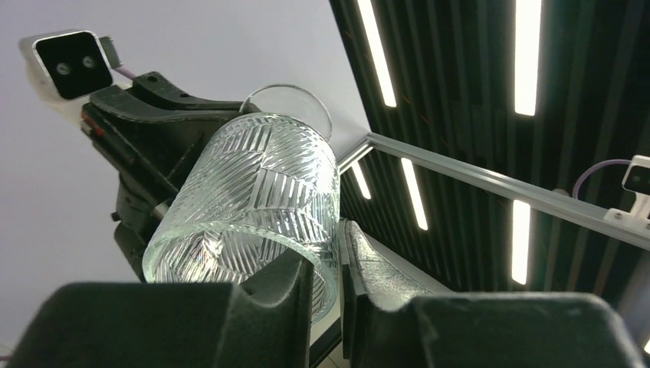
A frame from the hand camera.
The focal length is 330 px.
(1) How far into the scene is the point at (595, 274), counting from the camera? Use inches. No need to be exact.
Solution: 93
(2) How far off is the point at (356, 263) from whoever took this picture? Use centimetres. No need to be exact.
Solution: 9
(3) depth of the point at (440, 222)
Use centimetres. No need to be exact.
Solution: 333
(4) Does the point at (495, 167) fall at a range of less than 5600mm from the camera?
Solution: Yes
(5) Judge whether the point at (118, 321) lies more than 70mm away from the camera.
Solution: No
